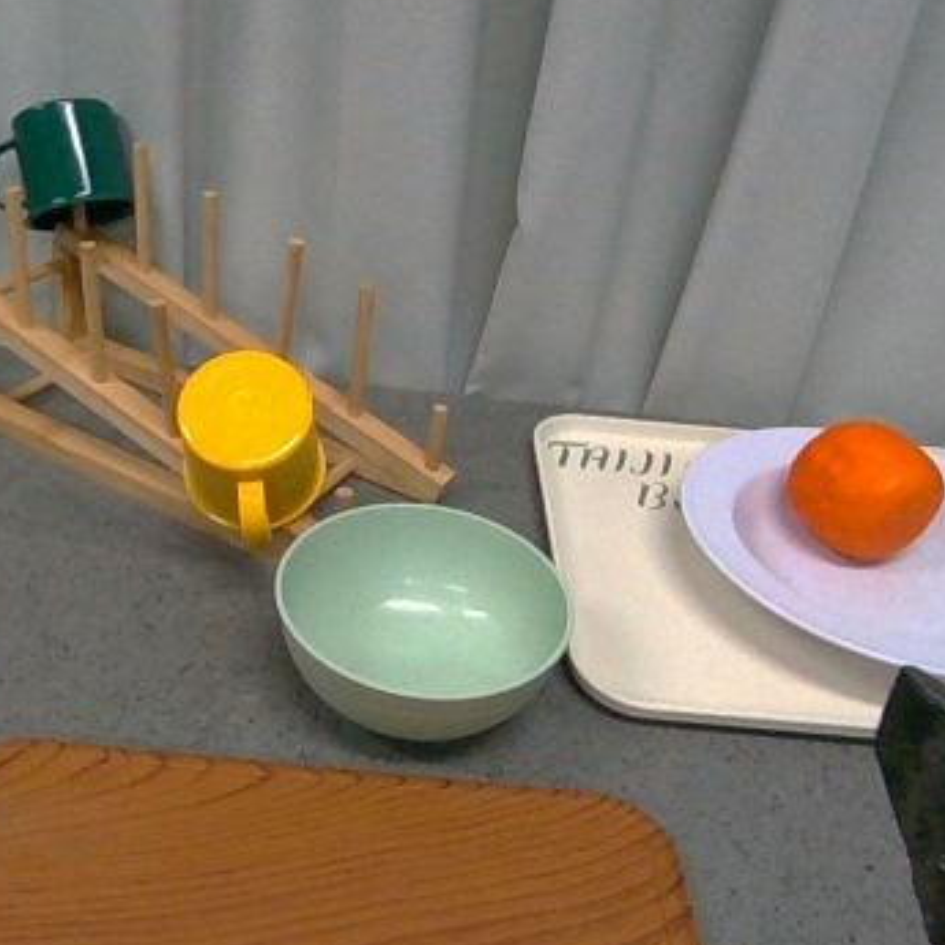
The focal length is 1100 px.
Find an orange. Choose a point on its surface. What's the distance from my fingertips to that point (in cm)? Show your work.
Where the fingertips would meet: pixel (424, 697), depth ≈ 10.2 cm
Orange: pixel (866, 488), depth ≈ 59.2 cm
Forward = object depth − fingertip depth = 59.2 − 10.2 = 49.0 cm
Right of the fingertips ≈ 29.1 cm
Down from the fingertips ≈ -2.4 cm
Distance = √(forward² + right² + down²) = √(49.0² + 29.1² + (-2.4)²) = 57.0 cm
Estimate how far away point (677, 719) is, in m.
0.513
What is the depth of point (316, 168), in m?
0.709
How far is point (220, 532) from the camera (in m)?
0.627
